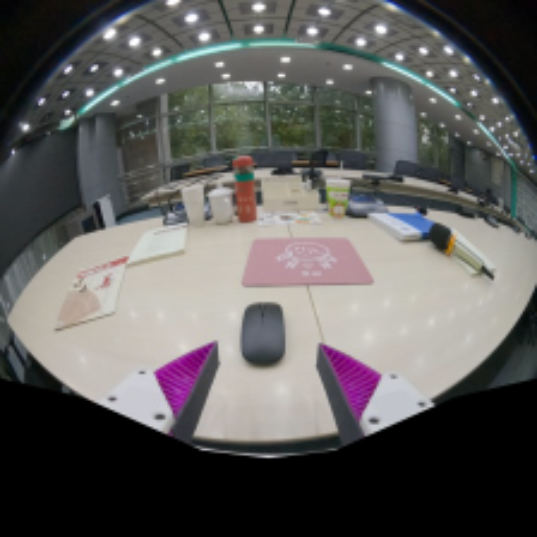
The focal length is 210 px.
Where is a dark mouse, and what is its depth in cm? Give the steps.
Position in the image: (264, 332)
Edges: (243, 333), (284, 333)
Apparent size = 284 - 243 = 41 px
Real size ≈ 5.3 cm
Depth = focal length · real size / apparent size = 210 · 5.3 / 41 = 27.1 cm
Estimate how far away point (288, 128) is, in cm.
448.7
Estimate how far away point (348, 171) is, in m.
2.162
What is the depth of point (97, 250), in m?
0.630
